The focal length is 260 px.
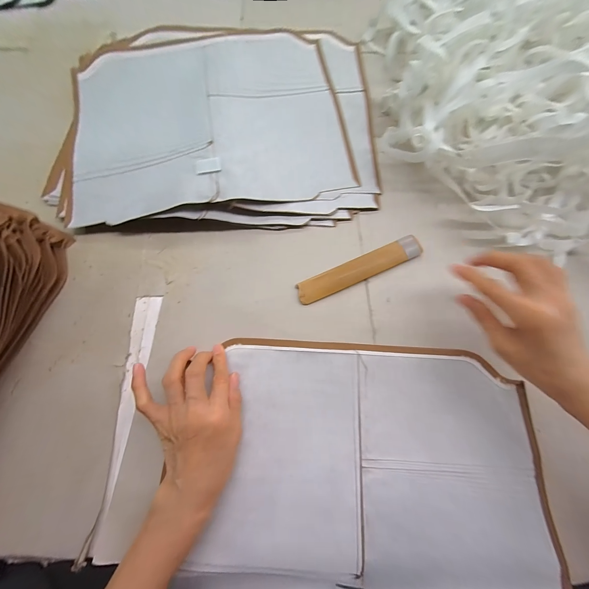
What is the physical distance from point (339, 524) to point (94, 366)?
1.059ft

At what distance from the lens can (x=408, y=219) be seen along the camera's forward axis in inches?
14.36

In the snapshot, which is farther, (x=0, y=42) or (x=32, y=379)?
(x=0, y=42)

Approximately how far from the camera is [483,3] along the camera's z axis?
36.1cm

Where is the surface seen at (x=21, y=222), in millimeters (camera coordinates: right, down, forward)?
(-338, -89, 324)

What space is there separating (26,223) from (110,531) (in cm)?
36.6

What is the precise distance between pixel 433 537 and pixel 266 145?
0.506 metres

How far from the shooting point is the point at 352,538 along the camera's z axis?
259 millimetres

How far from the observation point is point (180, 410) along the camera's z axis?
0.252 m

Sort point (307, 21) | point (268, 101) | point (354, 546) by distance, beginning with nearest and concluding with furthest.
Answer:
point (354, 546) → point (268, 101) → point (307, 21)

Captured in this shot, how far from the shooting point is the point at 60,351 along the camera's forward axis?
31.8 cm

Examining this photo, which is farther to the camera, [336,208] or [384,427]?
[336,208]

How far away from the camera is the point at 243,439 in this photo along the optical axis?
11.40 inches

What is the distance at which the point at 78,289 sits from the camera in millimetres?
339

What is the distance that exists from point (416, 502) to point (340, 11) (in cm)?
73.4

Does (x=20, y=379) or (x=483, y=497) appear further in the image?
(x=20, y=379)

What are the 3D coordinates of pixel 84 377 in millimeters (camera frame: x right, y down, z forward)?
(-246, 97, 306)

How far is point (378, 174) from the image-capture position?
0.383m

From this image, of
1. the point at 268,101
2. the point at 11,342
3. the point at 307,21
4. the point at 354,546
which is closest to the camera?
the point at 354,546

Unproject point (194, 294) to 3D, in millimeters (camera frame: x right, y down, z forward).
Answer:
(-129, 0, 337)

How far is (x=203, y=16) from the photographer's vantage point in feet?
1.536

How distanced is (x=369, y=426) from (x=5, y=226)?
48.6 centimetres

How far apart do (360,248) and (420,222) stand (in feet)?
0.304
